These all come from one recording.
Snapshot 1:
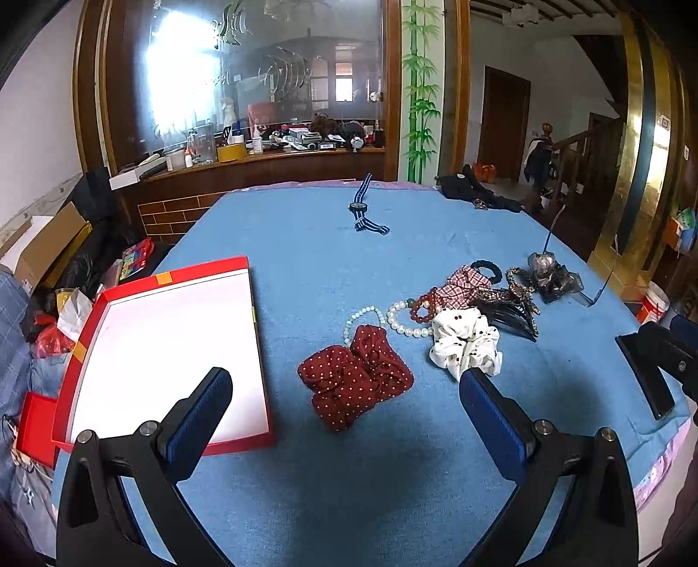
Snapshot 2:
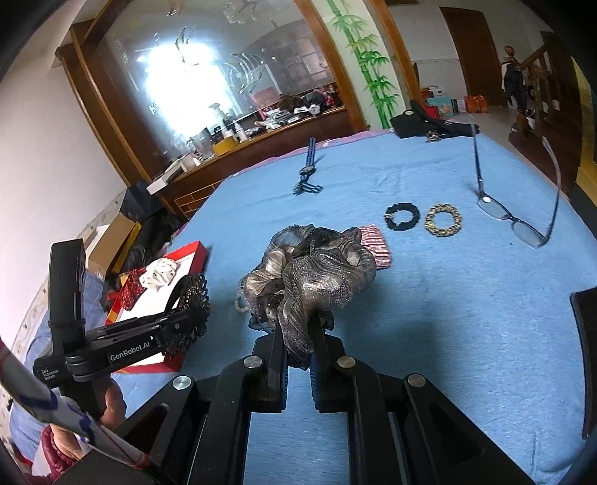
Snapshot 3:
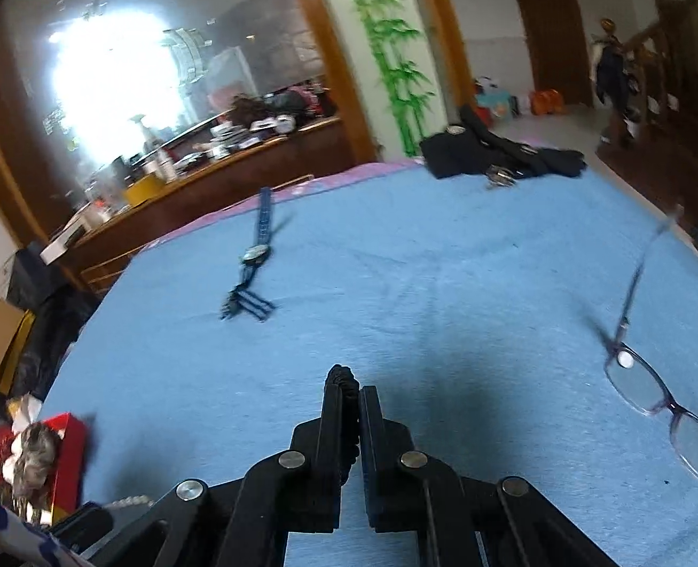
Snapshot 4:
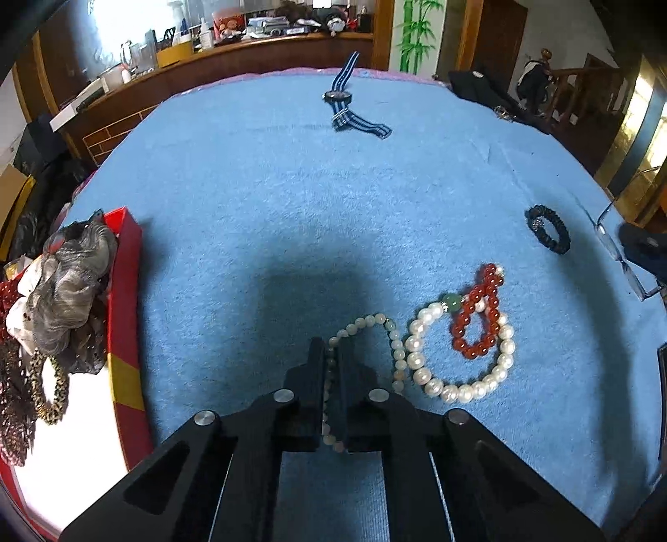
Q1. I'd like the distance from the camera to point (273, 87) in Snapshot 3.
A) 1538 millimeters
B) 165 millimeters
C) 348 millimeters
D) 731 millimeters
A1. D) 731 millimeters

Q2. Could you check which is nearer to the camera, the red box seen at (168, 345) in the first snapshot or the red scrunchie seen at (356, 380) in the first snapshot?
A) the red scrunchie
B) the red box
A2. A) the red scrunchie

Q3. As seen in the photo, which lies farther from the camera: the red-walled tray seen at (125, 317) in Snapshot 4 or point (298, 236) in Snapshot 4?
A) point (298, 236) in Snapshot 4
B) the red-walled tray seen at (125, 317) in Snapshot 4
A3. A) point (298, 236) in Snapshot 4

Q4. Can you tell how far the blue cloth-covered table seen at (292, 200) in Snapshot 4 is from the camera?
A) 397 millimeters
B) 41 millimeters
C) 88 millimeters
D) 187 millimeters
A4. D) 187 millimeters

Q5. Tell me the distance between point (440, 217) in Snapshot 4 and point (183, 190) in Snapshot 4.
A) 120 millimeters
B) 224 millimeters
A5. B) 224 millimeters

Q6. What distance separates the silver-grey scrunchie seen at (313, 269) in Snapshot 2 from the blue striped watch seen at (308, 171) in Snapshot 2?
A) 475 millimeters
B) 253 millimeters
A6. A) 475 millimeters

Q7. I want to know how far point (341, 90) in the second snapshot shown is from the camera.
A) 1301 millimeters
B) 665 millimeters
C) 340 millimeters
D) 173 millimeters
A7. B) 665 millimeters

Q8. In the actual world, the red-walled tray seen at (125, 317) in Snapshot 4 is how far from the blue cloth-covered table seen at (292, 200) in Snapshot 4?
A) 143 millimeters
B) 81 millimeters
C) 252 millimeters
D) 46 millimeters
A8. A) 143 millimeters

